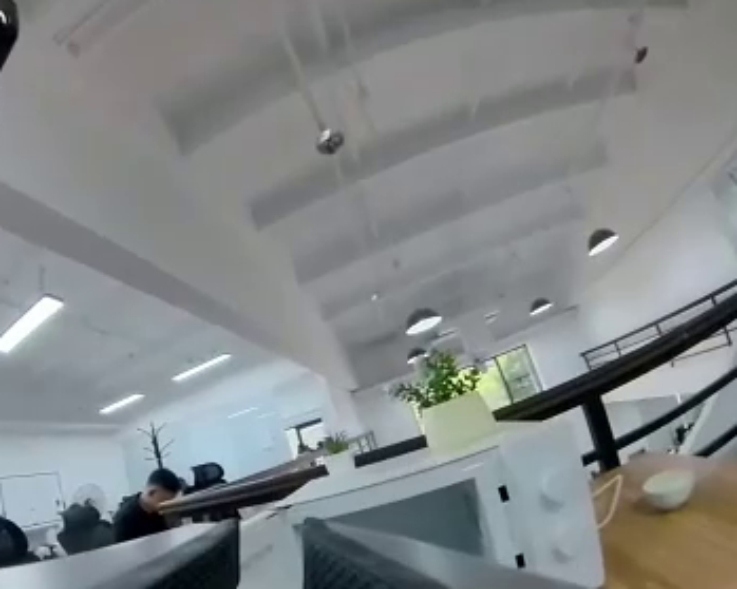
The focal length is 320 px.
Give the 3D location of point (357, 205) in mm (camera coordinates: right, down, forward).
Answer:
(-100, -1044, 3863)

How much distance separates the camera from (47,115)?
92.7 centimetres

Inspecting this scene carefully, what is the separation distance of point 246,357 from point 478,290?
14.811 feet

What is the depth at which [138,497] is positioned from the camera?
1241 millimetres

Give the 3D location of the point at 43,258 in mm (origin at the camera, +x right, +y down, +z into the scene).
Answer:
(-3105, -554, 2152)

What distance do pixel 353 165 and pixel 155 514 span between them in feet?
11.548

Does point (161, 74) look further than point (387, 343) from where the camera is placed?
No

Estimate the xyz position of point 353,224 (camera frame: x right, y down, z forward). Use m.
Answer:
(-0.165, -0.865, 4.072)

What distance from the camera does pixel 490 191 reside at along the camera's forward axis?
4.622 m

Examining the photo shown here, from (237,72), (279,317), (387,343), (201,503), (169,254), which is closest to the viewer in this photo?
(201,503)

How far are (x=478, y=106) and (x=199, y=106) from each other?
2.744 m

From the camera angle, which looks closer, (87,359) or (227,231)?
(227,231)

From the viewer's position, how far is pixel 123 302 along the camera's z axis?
309.0 cm

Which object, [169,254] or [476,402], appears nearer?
[476,402]

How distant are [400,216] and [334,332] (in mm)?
2345

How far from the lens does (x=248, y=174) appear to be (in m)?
2.872

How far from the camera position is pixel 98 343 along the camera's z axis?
3.254 m

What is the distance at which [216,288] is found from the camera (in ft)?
6.580

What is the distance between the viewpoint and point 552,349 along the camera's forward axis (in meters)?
6.238

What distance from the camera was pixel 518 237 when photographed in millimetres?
5662

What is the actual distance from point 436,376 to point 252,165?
9.428 feet

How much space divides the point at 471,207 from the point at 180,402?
5785mm

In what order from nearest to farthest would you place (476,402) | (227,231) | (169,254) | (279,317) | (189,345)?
(476,402) < (169,254) < (227,231) < (279,317) < (189,345)
